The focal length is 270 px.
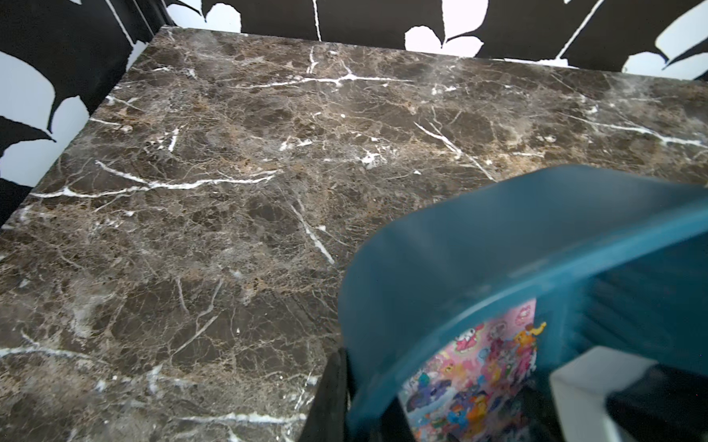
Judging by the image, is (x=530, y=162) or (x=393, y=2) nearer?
(x=530, y=162)

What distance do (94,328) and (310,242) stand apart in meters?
0.210

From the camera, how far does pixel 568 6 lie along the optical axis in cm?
40.9

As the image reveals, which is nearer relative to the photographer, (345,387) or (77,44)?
(345,387)

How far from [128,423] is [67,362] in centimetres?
8.0

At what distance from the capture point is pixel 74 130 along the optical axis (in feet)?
1.217

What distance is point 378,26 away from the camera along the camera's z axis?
460 millimetres

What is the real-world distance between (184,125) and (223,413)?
1.080 feet

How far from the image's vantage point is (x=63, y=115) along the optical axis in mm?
355

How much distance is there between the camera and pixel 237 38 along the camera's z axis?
0.457 m

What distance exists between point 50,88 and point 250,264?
1.167 feet

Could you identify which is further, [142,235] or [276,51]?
[276,51]

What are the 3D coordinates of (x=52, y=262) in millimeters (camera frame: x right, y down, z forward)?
(-309, 39, 272)

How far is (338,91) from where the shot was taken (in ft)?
1.338

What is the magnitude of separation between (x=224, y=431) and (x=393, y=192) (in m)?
0.268

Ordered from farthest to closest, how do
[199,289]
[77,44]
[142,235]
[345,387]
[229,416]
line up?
1. [77,44]
2. [142,235]
3. [199,289]
4. [229,416]
5. [345,387]

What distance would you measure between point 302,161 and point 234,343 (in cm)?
20.6

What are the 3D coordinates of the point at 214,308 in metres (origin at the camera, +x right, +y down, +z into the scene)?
(-0.134, 0.079, 0.261)

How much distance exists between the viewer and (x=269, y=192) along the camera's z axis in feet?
1.057

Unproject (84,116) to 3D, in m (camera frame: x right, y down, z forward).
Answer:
(-0.394, -0.144, 0.382)

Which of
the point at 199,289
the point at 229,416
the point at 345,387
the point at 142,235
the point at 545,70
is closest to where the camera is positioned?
the point at 345,387

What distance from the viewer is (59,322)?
0.815ft

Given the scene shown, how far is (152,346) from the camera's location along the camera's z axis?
0.244 metres
